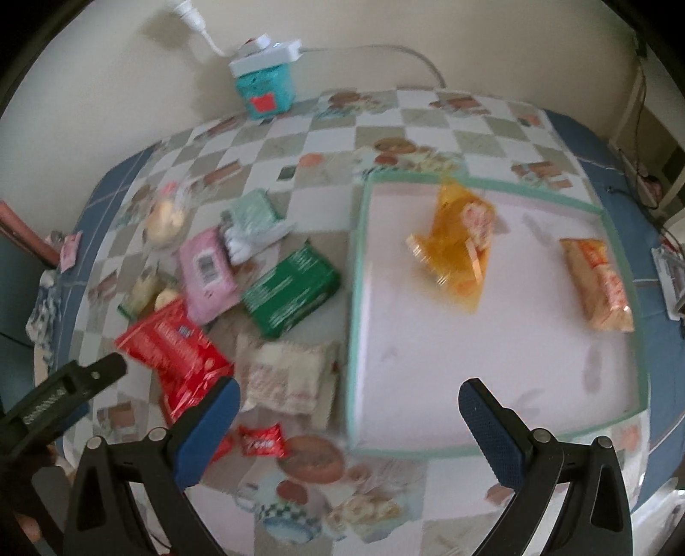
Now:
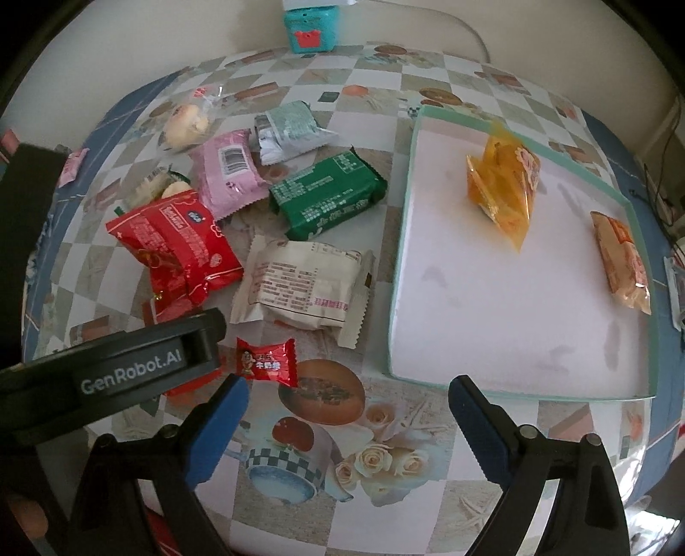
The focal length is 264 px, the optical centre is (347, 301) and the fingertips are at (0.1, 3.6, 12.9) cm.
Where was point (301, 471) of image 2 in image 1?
[302, 519]
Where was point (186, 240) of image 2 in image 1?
[182, 354]
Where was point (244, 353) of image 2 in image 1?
[245, 436]
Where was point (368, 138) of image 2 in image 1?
[325, 218]
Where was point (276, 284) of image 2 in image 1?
[259, 382]
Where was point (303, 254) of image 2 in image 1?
[276, 356]
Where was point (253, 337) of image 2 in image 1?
[251, 421]
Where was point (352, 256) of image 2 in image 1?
[317, 352]
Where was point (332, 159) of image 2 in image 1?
[288, 260]
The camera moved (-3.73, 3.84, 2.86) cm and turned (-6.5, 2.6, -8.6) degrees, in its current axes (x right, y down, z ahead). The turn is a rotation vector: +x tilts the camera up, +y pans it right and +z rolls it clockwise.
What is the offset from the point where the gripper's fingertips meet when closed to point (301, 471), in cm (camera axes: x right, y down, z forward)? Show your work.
In image 1: (302, 519)
Lens distortion: too large to triangulate
Depth by eye ≈ 13.9 cm
Right of the camera ≈ -2.9 cm
Down from the camera ≈ 10.6 cm
From the fingertips = (right, down, depth) − fingertips = (-2.9, 10.6, 13.9) − (0.1, 3.6, 12.9) = (-3.0, 7.0, 1.0) cm
Would the fingertips close on that exact spot? no
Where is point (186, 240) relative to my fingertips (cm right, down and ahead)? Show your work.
In image 1: (182, 354)
Lens distortion: too large to triangulate
Depth by eye ≈ 13.5 cm
Right of the camera ≈ -9.7 cm
Down from the camera ≈ -3.7 cm
From the fingertips = (right, down, depth) − fingertips = (-9.7, -3.7, 13.5) − (0.1, 3.6, 12.9) = (-9.8, -7.3, 0.6) cm
Would the fingertips close on that exact spot? no
